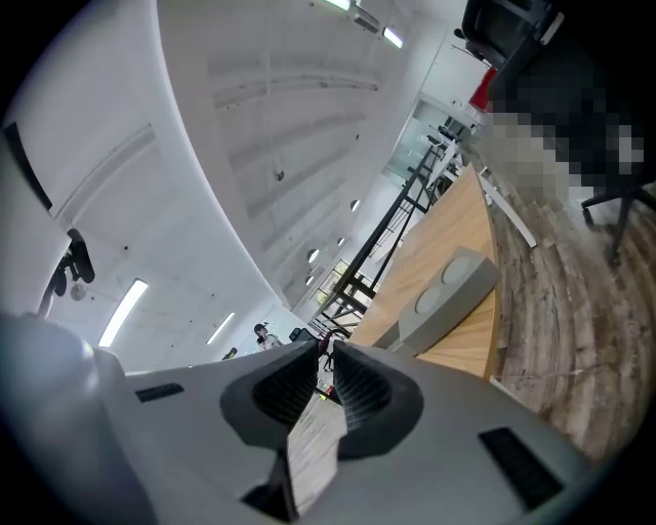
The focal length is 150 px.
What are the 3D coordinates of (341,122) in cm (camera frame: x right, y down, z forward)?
(42.8, -412.8, 348.2)

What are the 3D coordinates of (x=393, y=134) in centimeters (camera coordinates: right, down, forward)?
(233.0, -465.1, 424.5)

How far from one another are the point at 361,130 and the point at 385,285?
243.67 inches

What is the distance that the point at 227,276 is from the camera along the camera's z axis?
4.08m

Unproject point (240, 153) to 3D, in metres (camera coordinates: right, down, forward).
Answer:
(-1.501, -1.974, 2.136)

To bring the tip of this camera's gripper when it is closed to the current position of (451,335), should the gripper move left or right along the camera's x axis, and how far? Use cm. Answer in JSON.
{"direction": "right", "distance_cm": 25.8}

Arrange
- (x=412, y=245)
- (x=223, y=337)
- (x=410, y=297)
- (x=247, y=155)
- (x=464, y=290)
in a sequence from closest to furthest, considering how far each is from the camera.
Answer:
(x=464, y=290)
(x=410, y=297)
(x=412, y=245)
(x=247, y=155)
(x=223, y=337)

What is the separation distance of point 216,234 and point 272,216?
1.69 meters

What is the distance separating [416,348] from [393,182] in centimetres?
713.8

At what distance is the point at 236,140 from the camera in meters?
1.91

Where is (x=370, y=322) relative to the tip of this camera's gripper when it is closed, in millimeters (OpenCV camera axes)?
(238, 241, 672)

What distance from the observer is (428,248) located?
0.66 m

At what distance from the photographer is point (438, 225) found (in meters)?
0.71

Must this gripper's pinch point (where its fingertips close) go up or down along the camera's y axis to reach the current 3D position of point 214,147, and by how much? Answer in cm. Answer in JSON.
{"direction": "up", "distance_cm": 83.5}

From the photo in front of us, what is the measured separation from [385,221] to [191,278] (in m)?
4.01

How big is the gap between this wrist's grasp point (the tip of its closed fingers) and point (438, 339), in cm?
30.8

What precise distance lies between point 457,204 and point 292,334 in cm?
366.9

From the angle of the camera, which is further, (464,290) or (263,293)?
(263,293)

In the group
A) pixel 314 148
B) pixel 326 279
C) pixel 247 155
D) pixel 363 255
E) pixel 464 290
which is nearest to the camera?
pixel 464 290

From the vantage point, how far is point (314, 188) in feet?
16.32

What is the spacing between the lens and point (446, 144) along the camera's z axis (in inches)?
135.28

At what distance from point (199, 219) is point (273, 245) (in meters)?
2.91

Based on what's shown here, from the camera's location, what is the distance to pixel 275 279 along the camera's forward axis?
3.31 m

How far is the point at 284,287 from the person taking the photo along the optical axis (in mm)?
7107

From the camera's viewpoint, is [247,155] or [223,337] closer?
[247,155]

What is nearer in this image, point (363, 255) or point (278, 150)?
point (363, 255)

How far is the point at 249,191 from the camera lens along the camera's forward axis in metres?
2.92
